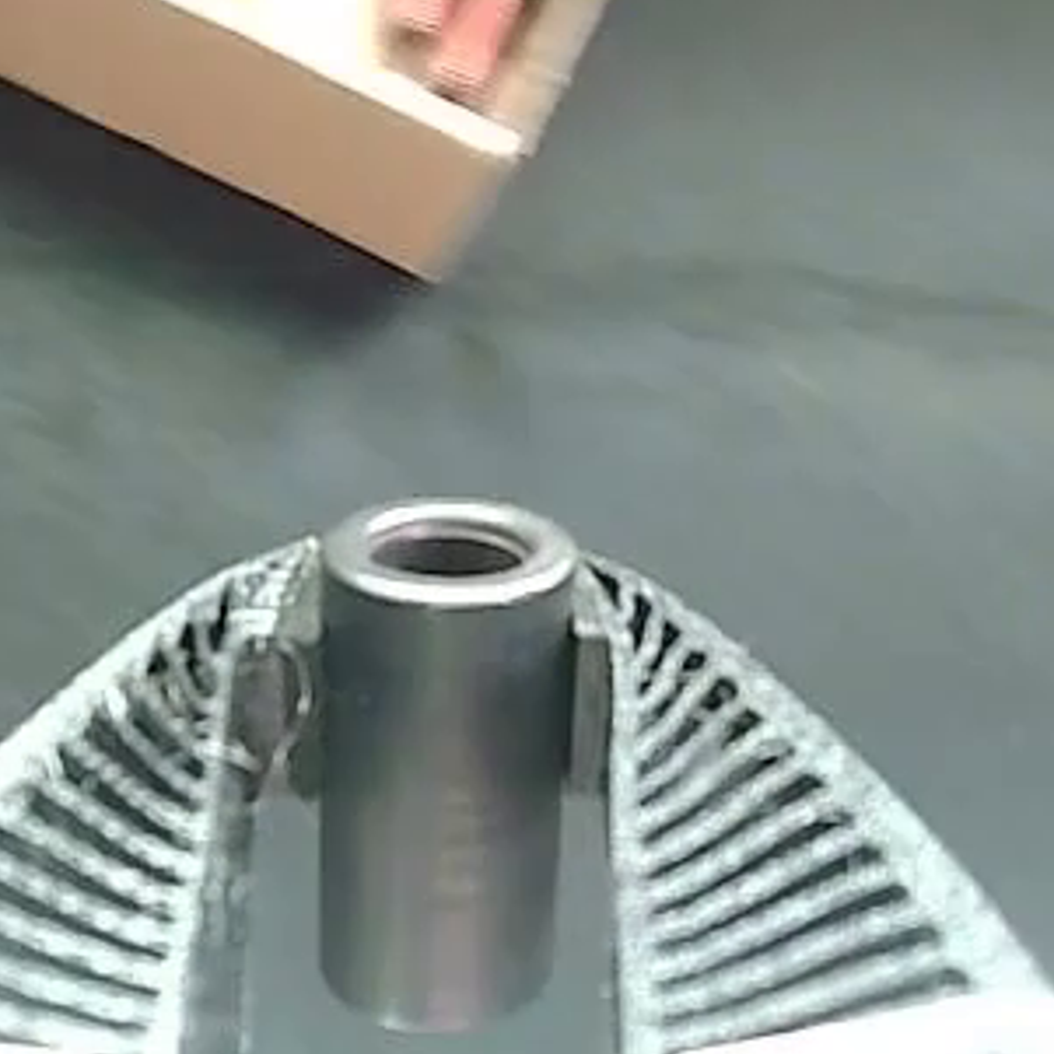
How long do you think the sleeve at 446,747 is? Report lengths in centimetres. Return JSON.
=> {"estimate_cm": 4.2}
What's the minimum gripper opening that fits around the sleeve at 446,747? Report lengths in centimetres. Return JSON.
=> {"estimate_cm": 2.0}
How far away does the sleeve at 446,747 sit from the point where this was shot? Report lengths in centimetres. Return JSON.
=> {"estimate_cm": 12.0}
